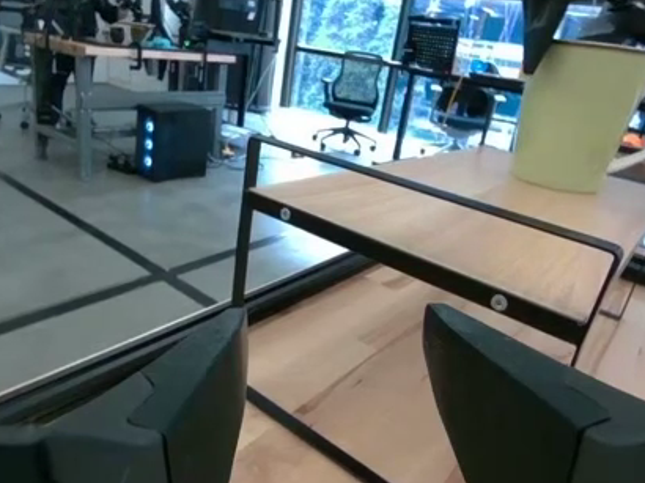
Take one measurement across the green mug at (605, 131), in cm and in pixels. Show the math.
Actual size ≈ 12.0 cm
Endpoints: (596, 190), (619, 46)
Apparent size = √((619 - 596)² + (190 - 46)²) = 146 px
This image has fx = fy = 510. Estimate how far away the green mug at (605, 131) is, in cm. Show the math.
Distance from the camera = focal length · actual size / apparent size = 510 · 12.0 / 146 = 41.9 cm
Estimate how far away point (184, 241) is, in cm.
277.0
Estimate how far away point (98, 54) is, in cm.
315.2
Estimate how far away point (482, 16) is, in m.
4.295
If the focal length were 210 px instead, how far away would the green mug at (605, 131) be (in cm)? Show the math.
Distance from the camera = focal length · actual size / apparent size = 210 · 12.0 / 146 = 17.3 cm
